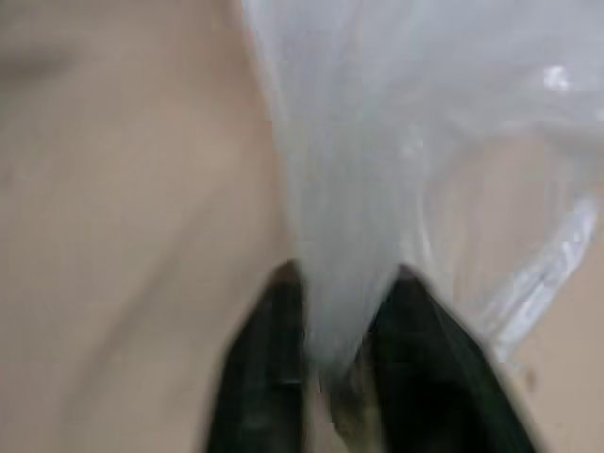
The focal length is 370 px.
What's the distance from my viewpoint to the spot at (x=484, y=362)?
6.4 centimetres
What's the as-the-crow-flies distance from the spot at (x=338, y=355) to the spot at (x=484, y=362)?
2.6 centimetres
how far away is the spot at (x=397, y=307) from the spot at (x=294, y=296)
1.9 centimetres
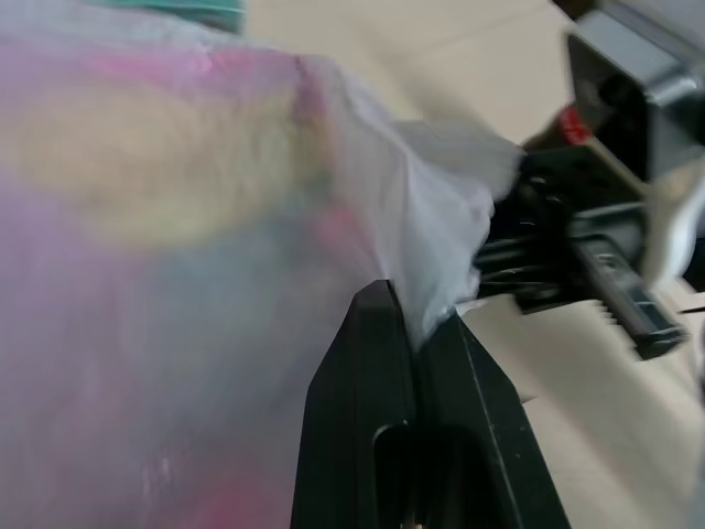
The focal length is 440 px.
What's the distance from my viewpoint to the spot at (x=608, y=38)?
10.3 centimetres
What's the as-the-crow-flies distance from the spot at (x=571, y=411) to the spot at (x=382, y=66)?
29.1 centimetres
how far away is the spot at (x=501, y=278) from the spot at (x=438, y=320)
6.9 centimetres
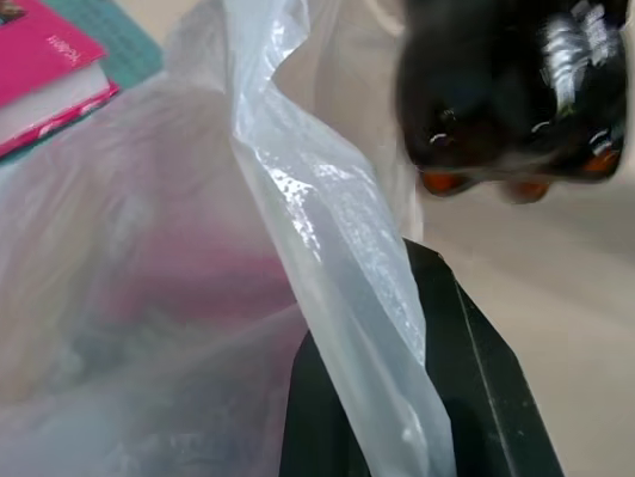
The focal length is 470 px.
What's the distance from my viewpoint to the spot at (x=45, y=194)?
20.8 centimetres
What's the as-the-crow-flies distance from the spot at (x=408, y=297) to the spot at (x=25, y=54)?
30.3 centimetres
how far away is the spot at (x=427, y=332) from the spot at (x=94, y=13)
39.1 centimetres
